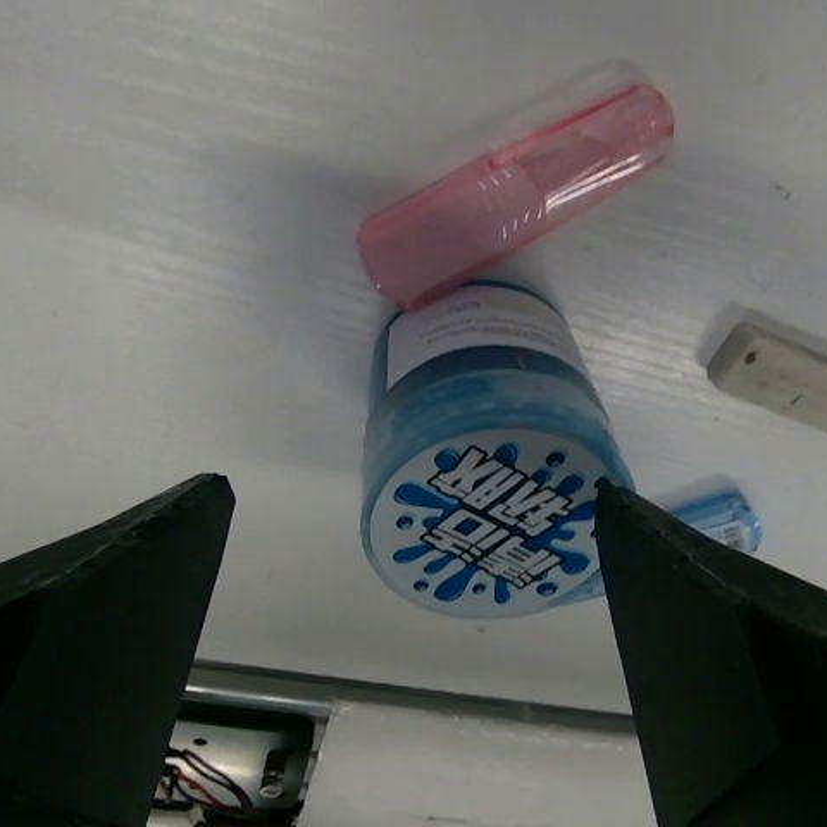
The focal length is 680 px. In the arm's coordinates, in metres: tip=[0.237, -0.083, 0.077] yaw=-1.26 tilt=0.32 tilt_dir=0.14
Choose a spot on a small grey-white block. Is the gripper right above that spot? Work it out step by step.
Small grey-white block: pixel (764, 369)
Going straight down, the gripper lands at: (408, 495)
Offset right in the image ≈ 0.107 m
Offset up in the image ≈ -0.001 m
Image right, in the arm's axes = (cos(yaw), sin(yaw)) = (cos(-1.26), sin(-1.26)) = (0.306, -0.952)
Image up, in the arm's axes = (-sin(yaw), cos(yaw)) = (0.952, 0.306)
Move = offset right × image right + offset up × image up = 0.107 × (0.306, -0.952) + (-0.001) × (0.952, 0.306) = (0.032, -0.102) m
New position = tip + move = (0.237, -0.083) + (0.032, -0.102) = (0.269, -0.185) m
Distance to move = √(0.032² + (-0.102)²) = 0.107 m
Lined up (within 0.02 m)? 0.107 ≥ 0.02, so no
